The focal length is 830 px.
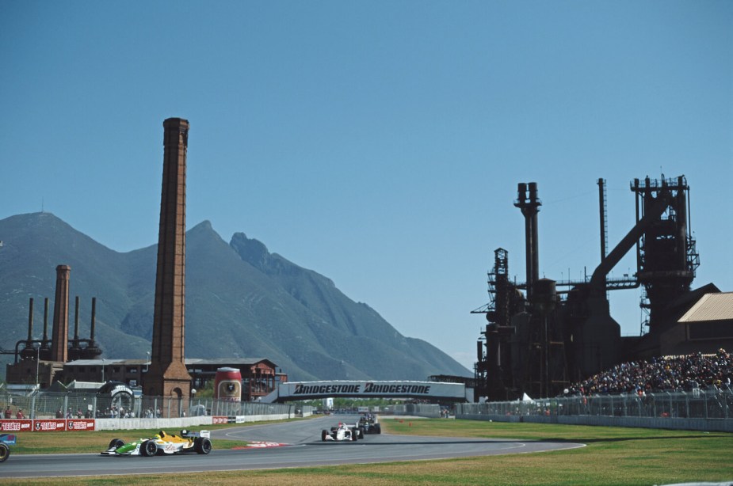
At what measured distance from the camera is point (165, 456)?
31.2 meters

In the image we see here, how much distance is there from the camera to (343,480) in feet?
70.1

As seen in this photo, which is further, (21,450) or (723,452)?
(21,450)

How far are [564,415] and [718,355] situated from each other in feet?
43.4

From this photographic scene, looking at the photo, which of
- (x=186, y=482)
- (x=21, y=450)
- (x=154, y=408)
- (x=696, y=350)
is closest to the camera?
(x=186, y=482)

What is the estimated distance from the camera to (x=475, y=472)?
23703mm

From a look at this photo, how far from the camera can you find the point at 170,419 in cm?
6469

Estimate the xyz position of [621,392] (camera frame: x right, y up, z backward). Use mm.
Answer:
(19899, -11710, -65062)

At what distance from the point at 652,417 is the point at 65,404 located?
36.2 metres

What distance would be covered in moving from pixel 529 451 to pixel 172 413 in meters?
41.8

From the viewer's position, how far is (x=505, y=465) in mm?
26031

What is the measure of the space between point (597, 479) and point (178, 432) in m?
40.8

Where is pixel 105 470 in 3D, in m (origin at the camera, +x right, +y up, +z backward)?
(-7.56, -6.60, -24.19)

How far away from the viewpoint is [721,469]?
22.4 metres

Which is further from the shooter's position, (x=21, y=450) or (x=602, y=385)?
(x=602, y=385)

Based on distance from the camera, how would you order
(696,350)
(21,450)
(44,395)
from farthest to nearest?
1. (696,350)
2. (44,395)
3. (21,450)

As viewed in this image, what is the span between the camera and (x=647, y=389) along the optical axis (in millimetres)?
61469

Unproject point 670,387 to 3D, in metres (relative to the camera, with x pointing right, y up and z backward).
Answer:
(21.29, -10.12, -58.38)

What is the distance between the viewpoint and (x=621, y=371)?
72.3 m

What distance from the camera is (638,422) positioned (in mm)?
52969

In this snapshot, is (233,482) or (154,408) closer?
(233,482)

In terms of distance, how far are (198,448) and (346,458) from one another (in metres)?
6.66

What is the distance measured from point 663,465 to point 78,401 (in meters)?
39.8
